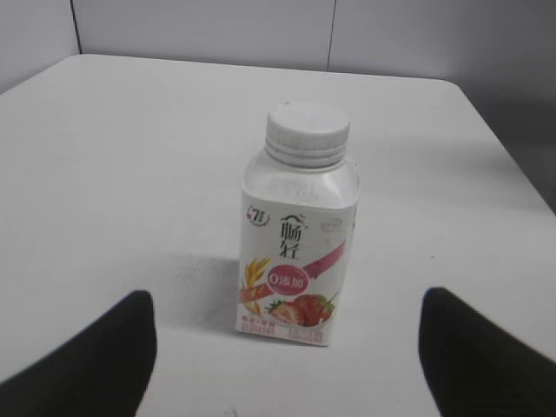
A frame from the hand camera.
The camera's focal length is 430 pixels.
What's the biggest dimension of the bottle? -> Probably 12.8 cm.
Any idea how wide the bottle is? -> 5.6 cm
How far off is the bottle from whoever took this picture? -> It's 20.7 cm away.
